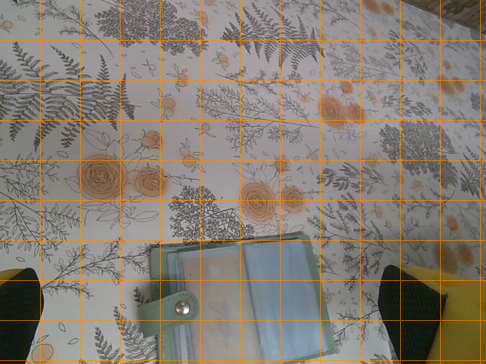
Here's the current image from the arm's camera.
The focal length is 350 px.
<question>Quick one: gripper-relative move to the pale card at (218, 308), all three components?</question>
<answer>right by 0.4 inches, then down by 6.2 inches, then forward by 4.9 inches</answer>
